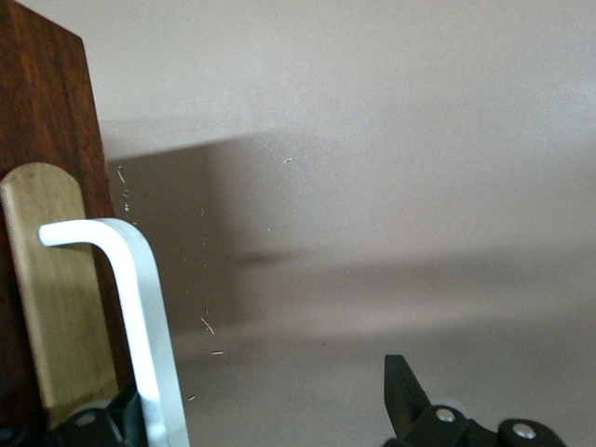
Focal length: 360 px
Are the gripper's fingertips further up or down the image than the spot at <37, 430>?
up
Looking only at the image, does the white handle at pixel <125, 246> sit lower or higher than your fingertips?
higher
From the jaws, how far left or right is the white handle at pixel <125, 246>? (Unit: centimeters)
4.6 cm left
